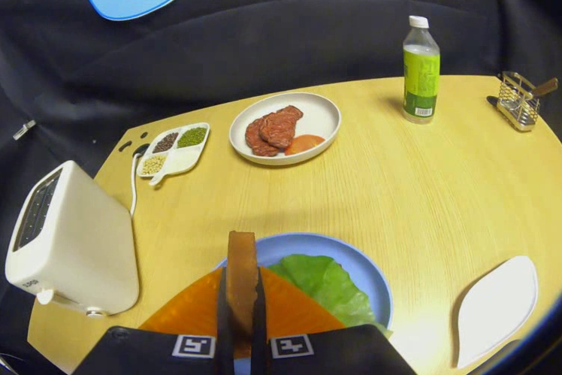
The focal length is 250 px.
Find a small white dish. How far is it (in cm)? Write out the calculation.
Pixel: (320, 119)
Edge pixels: (229, 137), (340, 121)
Apparent size = √((340 - 229)² + (137 - 121)²) = 112 px
Real size ≈ 20.7 cm
Distance from the camera = focal length × real size / apparent size = 250 × 20.7 / 112 = 46.2 cm
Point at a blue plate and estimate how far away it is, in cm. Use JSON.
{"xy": [280, 246], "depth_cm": 26.0}
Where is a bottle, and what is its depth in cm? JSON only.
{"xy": [421, 48], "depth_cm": 24.8}
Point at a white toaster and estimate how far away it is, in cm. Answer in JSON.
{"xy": [70, 258], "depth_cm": 19.8}
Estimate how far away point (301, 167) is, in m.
0.373
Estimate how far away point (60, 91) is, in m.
0.645
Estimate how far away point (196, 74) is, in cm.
59.9
